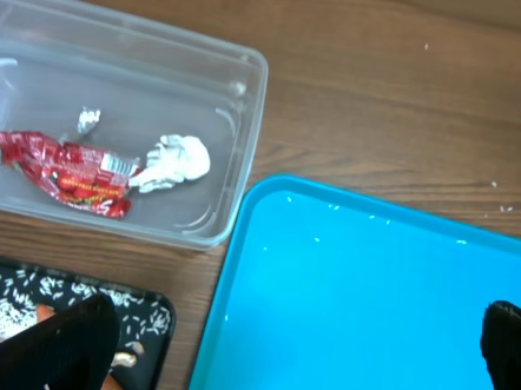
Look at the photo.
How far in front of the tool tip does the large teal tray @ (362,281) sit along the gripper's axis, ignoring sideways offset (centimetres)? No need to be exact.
~26 cm.

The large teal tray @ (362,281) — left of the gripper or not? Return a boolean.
False

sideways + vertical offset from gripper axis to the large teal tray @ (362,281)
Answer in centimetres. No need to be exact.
7 cm to the right, then 21 cm down.

